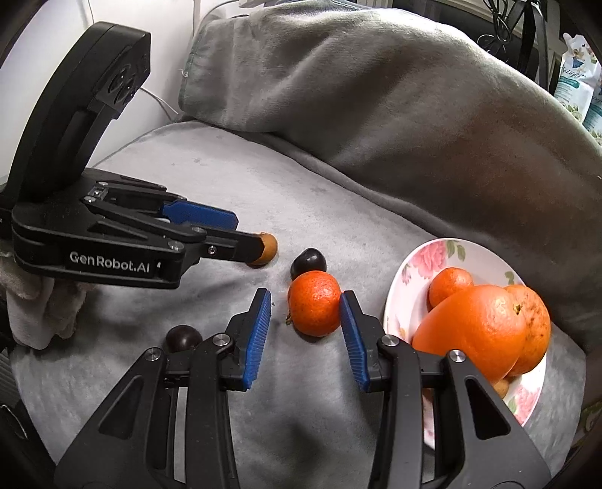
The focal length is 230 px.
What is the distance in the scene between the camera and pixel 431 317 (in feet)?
0.367

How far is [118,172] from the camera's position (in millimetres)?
245

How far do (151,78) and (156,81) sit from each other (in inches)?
0.50

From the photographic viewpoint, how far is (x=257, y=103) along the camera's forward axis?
0.255 meters

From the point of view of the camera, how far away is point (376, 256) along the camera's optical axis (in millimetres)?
191

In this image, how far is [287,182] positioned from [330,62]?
13.8 centimetres

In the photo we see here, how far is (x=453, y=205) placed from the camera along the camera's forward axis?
0.196m

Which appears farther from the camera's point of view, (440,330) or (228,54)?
(228,54)

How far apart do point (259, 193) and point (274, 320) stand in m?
0.134

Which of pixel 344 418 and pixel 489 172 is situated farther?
pixel 489 172

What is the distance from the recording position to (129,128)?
0.948 feet

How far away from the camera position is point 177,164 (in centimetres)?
26.0

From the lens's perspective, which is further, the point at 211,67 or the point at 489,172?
the point at 211,67

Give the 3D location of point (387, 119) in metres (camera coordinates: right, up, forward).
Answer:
(0.083, 0.116, 0.195)

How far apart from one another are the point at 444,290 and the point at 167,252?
16.6cm

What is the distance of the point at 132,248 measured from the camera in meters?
0.065

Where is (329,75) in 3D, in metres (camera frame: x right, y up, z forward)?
(0.026, 0.160, 0.187)
